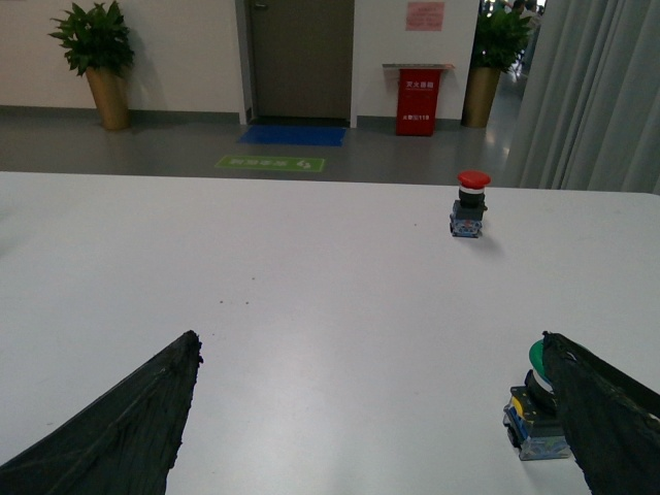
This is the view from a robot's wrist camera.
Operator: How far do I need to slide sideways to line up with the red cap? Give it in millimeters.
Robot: Right 154mm
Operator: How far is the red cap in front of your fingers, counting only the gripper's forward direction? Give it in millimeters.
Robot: ~375mm
